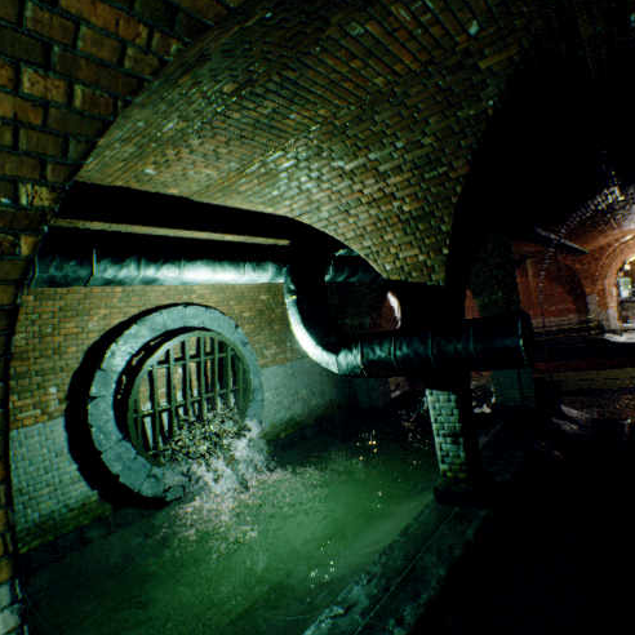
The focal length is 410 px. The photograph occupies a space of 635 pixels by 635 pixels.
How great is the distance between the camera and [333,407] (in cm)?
1105

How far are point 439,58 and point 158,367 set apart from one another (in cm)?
585

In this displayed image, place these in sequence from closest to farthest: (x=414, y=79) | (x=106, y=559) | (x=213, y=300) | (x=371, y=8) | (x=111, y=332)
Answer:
(x=371, y=8)
(x=414, y=79)
(x=106, y=559)
(x=111, y=332)
(x=213, y=300)

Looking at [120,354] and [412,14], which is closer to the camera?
[412,14]

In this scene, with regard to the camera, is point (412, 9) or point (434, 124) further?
point (434, 124)

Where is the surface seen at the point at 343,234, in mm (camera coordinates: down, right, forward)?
(-1036, 346, 5270)

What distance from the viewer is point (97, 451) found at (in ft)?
20.6

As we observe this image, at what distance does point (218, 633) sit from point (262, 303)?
20.2 feet

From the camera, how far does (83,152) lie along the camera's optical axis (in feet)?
5.48

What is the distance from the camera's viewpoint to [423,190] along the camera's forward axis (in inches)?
174

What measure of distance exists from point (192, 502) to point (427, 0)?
24.6 feet

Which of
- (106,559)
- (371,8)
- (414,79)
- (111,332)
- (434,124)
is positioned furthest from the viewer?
(111,332)

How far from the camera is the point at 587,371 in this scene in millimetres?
18743

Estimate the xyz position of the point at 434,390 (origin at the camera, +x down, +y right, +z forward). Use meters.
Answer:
(0.97, 1.54, 5.30)

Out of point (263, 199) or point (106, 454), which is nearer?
point (263, 199)

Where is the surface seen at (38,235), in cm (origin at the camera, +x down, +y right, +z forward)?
(-31, -106, 164)

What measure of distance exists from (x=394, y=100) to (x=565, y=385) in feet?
67.2

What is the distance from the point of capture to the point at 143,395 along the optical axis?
719 cm

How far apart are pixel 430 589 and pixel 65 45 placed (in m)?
4.47

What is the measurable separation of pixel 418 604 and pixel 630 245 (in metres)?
22.1

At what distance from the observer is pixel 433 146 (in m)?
3.97

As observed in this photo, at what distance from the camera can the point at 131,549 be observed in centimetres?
610

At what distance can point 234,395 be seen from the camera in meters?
8.62
